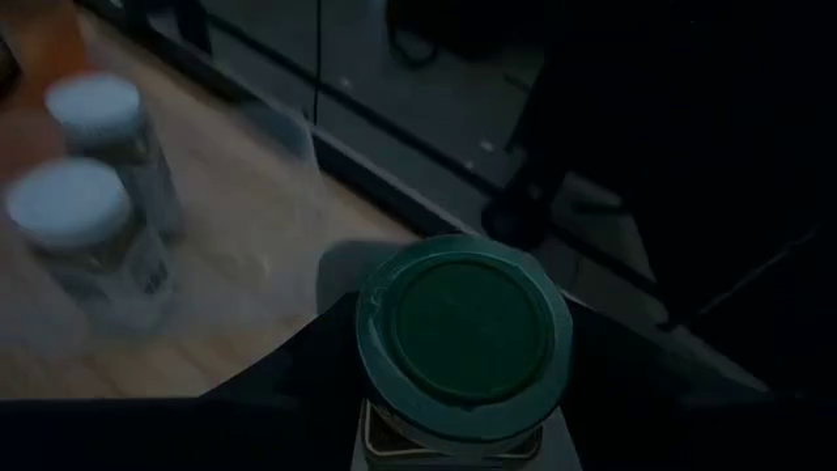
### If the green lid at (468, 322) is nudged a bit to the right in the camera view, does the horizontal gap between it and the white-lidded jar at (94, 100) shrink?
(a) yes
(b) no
b

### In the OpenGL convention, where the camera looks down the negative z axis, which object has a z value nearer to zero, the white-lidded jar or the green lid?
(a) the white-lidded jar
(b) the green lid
b

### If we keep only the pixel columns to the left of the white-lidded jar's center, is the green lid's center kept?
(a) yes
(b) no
b

